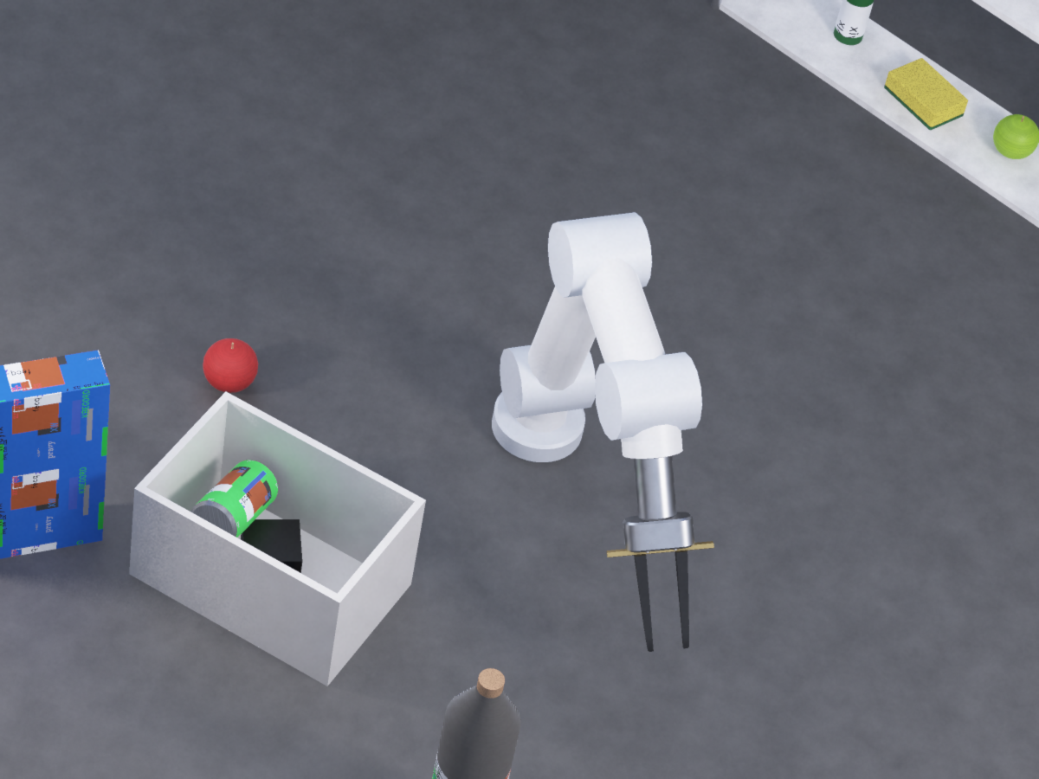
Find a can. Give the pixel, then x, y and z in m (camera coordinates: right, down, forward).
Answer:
(238,497), at (-0.352, 0.135, 3.699)

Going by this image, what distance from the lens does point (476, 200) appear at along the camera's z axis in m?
4.295

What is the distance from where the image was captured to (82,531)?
3.754 metres

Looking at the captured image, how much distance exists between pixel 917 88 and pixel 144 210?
1.210m

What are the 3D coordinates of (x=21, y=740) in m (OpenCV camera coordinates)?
(-0.601, 0.424, 3.562)

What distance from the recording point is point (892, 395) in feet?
13.600

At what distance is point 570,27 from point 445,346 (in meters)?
0.725

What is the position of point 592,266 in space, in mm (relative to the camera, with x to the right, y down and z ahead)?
(90, -151, 3617)

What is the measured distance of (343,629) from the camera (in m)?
3.621

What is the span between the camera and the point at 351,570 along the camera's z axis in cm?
380.1

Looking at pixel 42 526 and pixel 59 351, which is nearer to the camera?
pixel 42 526

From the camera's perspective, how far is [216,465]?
12.542 ft

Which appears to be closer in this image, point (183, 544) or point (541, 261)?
point (183, 544)

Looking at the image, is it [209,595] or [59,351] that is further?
[59,351]

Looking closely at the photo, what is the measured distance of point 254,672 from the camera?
3.677 meters

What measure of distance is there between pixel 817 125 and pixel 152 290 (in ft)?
3.554

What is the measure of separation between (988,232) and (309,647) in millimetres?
1339

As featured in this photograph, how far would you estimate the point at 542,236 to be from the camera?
13.987 ft
